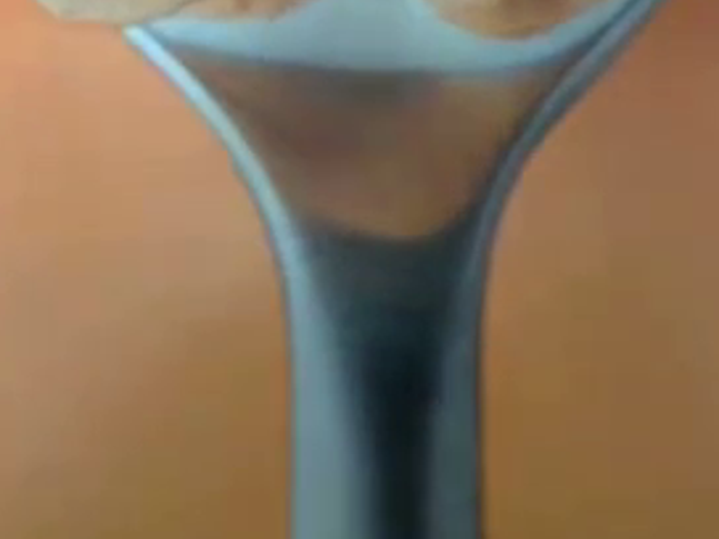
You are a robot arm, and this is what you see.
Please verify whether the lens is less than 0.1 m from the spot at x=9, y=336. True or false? true
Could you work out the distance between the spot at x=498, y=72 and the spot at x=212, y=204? about 0.025 m
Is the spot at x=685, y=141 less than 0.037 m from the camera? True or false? false
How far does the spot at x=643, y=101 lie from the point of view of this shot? about 0.070 m
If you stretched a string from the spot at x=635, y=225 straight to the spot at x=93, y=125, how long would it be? about 0.042 m
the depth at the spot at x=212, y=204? about 0.065 m
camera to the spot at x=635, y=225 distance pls about 0.066 m
